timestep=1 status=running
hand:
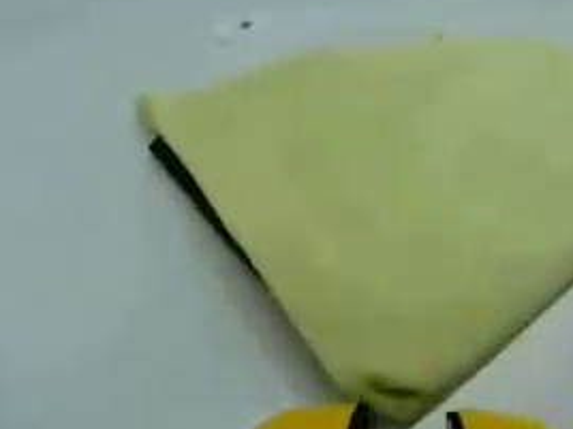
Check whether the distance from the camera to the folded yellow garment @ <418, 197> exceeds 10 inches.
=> No.
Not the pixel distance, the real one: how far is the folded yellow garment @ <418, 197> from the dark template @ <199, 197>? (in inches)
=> 3.8
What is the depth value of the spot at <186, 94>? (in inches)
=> 10.1
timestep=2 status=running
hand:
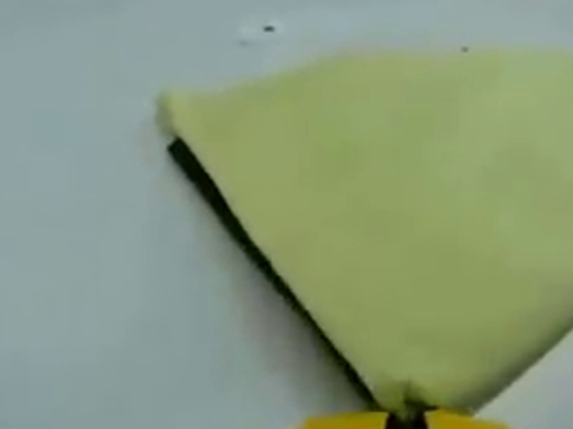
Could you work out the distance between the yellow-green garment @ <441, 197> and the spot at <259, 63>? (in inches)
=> 6.8
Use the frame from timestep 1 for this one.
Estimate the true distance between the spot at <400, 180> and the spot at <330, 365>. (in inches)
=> 3.9
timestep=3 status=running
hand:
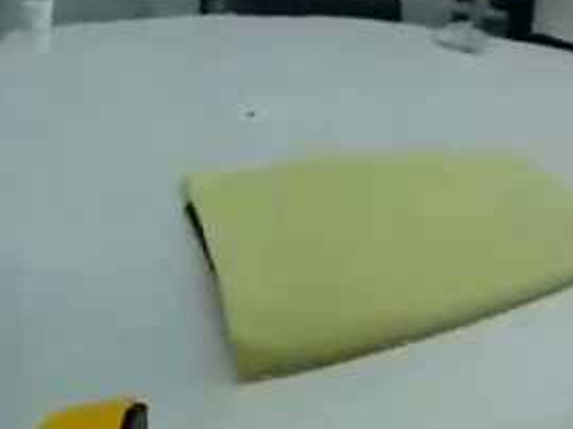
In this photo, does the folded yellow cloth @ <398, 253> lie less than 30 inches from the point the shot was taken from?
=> Yes.
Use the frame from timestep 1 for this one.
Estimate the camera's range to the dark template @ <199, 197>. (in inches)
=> 7.7
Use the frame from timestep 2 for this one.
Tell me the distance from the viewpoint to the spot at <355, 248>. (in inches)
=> 6.5
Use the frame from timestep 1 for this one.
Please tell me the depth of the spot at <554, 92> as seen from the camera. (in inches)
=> 11.0
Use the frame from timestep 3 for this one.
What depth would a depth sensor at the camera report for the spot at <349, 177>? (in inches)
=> 16.4
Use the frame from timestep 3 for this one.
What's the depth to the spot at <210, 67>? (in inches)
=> 26.2
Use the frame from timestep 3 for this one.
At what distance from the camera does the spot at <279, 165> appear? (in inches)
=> 16.8
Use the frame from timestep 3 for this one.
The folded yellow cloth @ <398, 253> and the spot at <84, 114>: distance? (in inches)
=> 15.9
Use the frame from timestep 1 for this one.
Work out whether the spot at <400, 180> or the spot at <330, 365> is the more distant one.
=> spot at <400, 180>
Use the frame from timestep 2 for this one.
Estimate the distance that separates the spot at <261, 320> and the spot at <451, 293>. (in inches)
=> 2.7
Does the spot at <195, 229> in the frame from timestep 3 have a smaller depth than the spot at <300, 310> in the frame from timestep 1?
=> No.
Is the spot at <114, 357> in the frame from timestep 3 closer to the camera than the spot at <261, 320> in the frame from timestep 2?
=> No.
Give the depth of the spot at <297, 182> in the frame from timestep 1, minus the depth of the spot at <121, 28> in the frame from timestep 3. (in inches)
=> -26.1
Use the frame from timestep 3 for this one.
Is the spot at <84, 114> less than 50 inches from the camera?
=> Yes.
